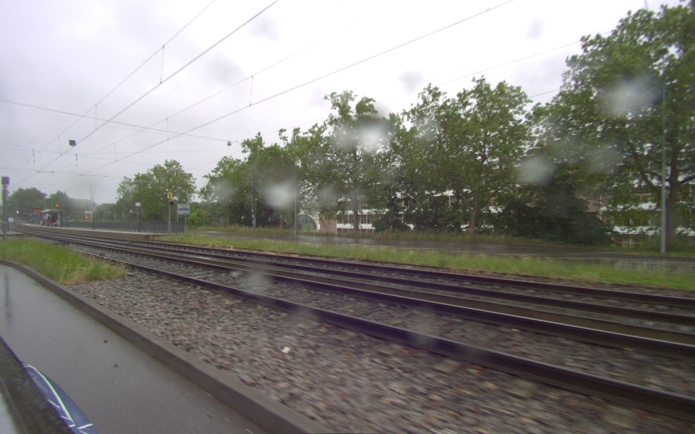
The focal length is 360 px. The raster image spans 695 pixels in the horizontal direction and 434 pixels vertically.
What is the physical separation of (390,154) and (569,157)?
13597mm

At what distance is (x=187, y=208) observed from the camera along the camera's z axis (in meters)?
61.8

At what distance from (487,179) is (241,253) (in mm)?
19493

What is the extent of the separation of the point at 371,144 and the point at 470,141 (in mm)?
15884

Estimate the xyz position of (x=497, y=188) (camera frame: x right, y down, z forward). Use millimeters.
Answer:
(12508, -2090, 28991)

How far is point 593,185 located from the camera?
2007 cm

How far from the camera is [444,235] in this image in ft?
95.6

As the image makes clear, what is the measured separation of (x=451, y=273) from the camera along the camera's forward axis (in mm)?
8517

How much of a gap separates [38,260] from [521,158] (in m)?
26.1

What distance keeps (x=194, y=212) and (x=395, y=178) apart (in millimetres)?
40060

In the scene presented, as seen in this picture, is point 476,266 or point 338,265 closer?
point 476,266

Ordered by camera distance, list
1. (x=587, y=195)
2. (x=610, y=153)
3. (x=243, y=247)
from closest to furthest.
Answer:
(x=243, y=247), (x=610, y=153), (x=587, y=195)

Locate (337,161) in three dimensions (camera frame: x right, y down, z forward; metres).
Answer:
(-0.40, -5.14, 35.33)

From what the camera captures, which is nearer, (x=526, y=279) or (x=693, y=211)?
(x=526, y=279)

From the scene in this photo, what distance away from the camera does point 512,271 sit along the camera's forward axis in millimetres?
8974

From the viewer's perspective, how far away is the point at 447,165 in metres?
27.7

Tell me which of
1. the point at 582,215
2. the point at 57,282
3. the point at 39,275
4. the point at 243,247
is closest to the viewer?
the point at 57,282

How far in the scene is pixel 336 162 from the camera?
118 ft

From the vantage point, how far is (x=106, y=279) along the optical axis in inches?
329

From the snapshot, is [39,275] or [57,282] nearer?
[57,282]

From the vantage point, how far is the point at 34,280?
9149 mm

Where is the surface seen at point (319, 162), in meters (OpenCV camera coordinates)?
(-2.35, -5.43, 38.18)

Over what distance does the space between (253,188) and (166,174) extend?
2165 centimetres
